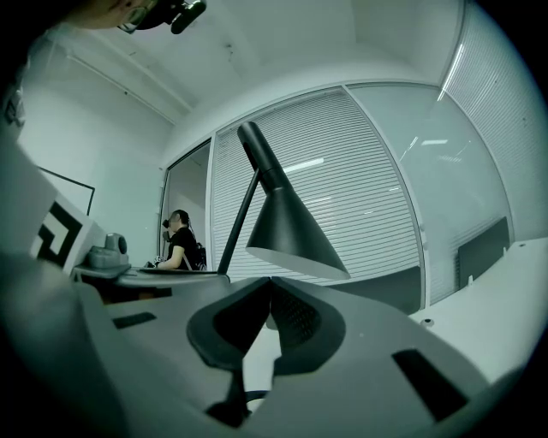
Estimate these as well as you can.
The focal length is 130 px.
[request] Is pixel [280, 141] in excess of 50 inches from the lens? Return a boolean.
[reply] False
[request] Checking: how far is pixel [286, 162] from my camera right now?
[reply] 74.7 centimeters.
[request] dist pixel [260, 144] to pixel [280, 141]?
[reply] 71.0 centimeters.
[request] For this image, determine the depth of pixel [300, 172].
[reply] 70.4 centimeters.
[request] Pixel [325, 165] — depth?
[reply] 65.9 centimeters.
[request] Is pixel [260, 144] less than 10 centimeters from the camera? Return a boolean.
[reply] False
